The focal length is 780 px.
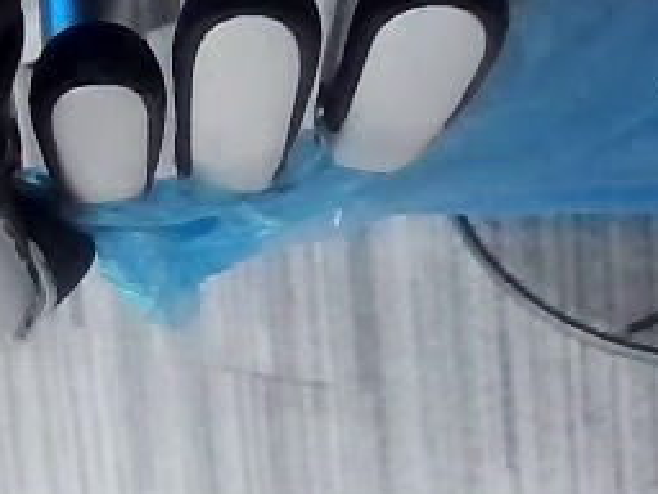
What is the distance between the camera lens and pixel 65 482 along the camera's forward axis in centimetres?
124.8

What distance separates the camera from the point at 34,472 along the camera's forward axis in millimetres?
1326

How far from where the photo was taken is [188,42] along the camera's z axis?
0.314ft

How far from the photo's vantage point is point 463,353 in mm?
723

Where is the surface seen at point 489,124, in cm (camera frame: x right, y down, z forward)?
(4.3, -3.4, 23.9)

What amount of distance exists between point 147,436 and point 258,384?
260 millimetres

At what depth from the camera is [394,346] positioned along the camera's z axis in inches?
30.22

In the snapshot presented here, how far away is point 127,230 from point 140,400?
0.99m

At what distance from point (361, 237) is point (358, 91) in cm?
67.1

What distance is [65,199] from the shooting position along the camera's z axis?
105mm

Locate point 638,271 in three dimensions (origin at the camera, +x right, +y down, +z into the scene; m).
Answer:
(0.210, 0.017, 0.627)

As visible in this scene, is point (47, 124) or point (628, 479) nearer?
point (47, 124)

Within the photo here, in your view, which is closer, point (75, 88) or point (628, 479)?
point (75, 88)

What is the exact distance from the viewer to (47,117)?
0.292 ft

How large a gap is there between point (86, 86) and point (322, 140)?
0.04 metres

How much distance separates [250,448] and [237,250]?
824mm

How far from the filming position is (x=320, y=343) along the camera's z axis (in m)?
0.83

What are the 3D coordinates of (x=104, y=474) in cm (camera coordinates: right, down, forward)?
(-34.1, 35.5, 115.9)

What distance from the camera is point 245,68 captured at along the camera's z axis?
100mm

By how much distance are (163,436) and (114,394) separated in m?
0.12
